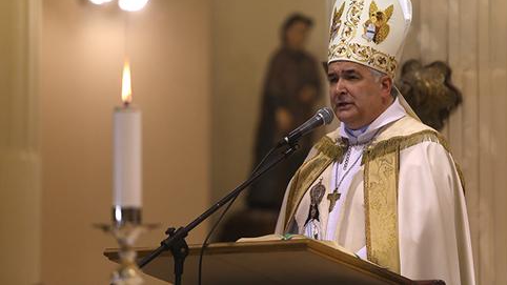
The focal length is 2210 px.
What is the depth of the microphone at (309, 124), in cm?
581.8
